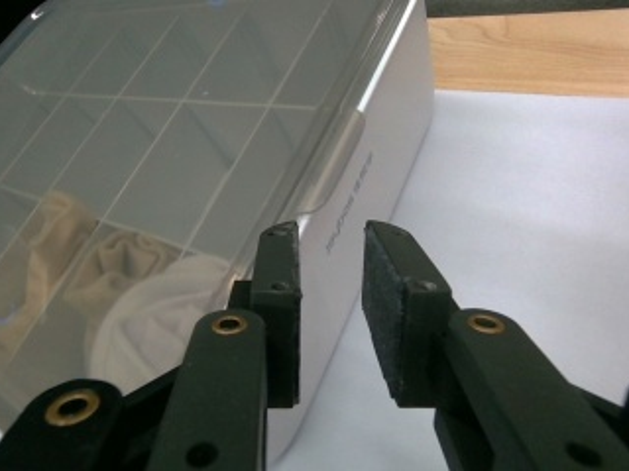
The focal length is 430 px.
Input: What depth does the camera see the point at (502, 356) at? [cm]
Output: Maybe 6.4 cm.
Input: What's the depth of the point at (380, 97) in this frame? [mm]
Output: Maybe 161 mm.
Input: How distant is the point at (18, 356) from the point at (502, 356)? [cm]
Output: Somewhere around 19.7 cm.
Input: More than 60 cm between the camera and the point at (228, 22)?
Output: no
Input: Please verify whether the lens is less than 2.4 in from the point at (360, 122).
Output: no
